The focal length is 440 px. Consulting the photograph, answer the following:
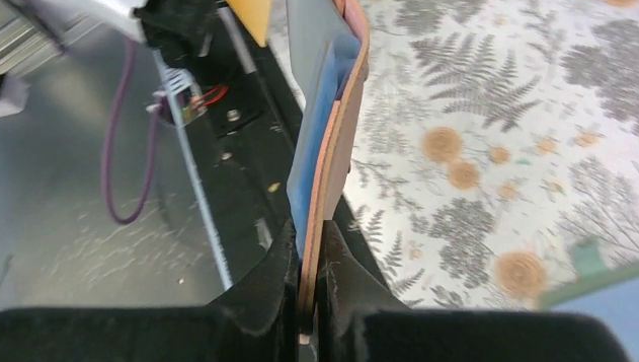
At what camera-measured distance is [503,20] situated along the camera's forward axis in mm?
481

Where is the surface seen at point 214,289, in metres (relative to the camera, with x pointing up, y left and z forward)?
(-0.119, 0.116, 0.480)

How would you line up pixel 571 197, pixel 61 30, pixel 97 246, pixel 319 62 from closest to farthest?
pixel 319 62 → pixel 571 197 → pixel 97 246 → pixel 61 30

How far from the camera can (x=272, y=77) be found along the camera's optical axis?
0.565 metres

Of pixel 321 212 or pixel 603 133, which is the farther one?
pixel 603 133

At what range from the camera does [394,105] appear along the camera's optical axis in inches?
19.25

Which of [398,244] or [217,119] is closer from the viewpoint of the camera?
[398,244]

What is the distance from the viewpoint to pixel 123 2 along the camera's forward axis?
0.452 meters

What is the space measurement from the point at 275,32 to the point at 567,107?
0.365 meters

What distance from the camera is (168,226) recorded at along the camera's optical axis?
531mm

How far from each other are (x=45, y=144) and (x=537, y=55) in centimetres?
69.3

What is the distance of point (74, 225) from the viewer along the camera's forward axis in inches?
23.12

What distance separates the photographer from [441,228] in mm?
425

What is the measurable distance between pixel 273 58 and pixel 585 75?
35.8 cm

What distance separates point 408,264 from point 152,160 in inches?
14.25

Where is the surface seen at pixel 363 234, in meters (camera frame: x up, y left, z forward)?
(-0.055, -0.044, 0.452)

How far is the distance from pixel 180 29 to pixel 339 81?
404 mm

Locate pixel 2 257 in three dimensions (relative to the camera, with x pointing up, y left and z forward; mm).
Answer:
(-109, 454, 614)

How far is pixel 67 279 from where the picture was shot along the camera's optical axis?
558 millimetres

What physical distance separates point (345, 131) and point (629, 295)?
347 millimetres

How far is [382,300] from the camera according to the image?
0.265ft

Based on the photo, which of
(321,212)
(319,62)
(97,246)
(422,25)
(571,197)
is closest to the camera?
(321,212)
